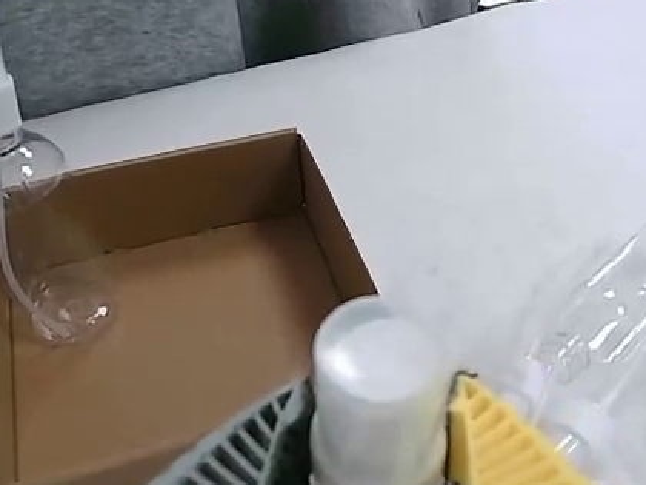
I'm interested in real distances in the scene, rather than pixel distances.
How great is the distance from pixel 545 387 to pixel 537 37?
328mm

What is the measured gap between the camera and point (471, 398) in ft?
0.412

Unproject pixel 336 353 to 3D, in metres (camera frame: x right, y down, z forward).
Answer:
(0.002, 0.018, 0.112)

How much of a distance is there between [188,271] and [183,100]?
176 millimetres

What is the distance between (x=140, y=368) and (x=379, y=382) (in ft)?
0.853

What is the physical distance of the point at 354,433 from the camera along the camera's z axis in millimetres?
110

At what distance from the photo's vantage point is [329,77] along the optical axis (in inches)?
20.68

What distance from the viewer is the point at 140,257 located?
1.313ft

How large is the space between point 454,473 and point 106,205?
0.307m

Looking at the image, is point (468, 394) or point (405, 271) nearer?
point (468, 394)

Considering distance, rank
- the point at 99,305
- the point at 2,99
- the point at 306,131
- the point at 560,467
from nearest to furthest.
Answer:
the point at 560,467 < the point at 2,99 < the point at 99,305 < the point at 306,131

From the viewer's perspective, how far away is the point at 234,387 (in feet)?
1.101

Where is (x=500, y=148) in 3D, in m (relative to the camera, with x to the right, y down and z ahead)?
(0.118, -0.063, 0.460)

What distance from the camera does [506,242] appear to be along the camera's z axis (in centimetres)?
39.9

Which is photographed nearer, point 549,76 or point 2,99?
point 2,99

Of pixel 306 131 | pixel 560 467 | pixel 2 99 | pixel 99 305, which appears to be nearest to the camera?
pixel 560 467

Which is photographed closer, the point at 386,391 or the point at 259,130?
the point at 386,391

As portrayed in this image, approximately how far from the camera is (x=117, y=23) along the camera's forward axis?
1.610ft

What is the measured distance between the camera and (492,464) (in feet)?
0.348

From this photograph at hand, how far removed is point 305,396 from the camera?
0.126 meters

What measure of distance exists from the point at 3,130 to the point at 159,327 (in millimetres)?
125

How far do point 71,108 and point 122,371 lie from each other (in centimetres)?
25.1

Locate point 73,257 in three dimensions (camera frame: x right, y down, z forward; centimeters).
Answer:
(-12.8, 0.8, 36.7)
